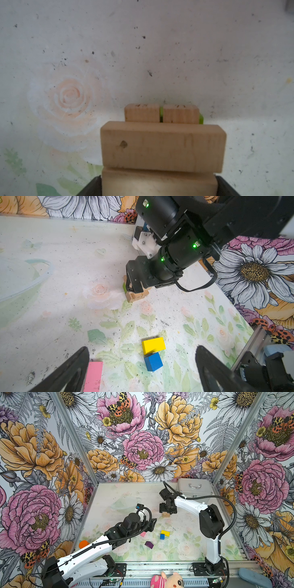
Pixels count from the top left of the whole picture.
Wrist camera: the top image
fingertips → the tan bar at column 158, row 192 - 0.3 inches
